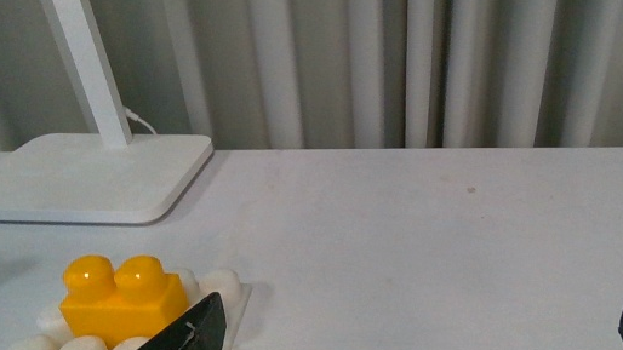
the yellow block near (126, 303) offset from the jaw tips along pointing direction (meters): 0.12
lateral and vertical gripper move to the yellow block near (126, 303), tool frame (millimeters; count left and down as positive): (+143, +111)
